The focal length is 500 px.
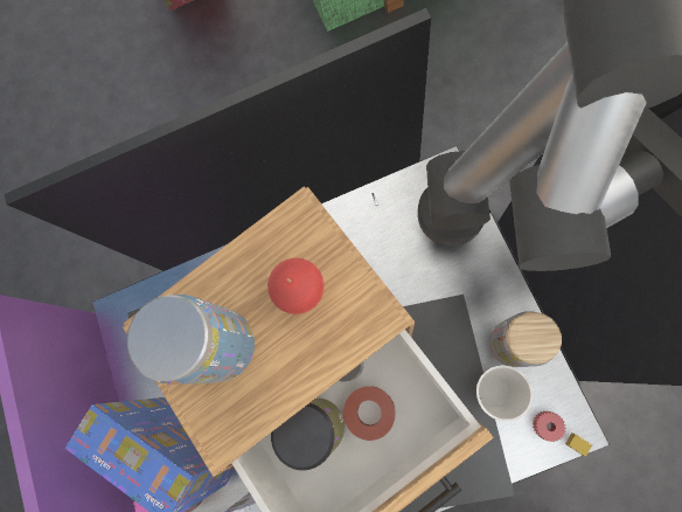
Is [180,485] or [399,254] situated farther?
[399,254]

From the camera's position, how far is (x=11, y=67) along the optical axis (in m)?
2.11

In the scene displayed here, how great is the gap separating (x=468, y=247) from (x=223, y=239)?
2.238ft

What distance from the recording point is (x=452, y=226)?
775 millimetres

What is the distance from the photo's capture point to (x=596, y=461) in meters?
1.52

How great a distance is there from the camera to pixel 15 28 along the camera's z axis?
2149 millimetres

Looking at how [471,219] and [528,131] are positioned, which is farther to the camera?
[471,219]

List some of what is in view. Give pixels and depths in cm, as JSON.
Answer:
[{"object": "cup", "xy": [505, 393], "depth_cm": 79.4}, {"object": "can", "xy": [308, 435], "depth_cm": 56.6}, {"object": "gear", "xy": [555, 429], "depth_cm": 75.8}]

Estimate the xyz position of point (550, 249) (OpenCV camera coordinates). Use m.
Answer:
(0.202, -0.006, 0.489)

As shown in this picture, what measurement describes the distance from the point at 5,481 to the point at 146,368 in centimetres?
175.7

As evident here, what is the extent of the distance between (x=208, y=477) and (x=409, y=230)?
497mm

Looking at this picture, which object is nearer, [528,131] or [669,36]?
[669,36]

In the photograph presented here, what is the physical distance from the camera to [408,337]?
582mm

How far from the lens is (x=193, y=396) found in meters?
0.56

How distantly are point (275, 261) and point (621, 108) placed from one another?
0.37 m

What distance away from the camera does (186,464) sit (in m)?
0.64

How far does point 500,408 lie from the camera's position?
0.78 metres

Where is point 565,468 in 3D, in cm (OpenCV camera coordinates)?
(67.6, 63.7, 152.2)
